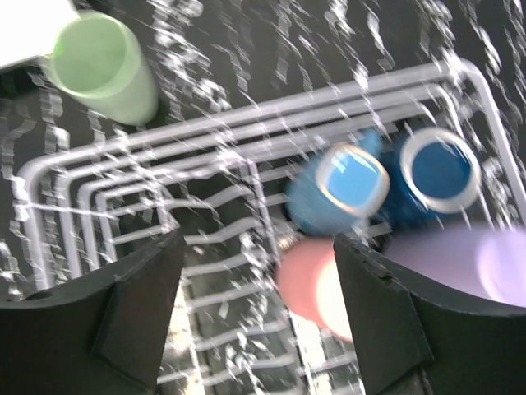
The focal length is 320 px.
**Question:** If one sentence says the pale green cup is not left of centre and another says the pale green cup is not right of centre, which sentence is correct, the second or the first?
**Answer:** The second.

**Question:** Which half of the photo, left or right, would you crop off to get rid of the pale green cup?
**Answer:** Left.

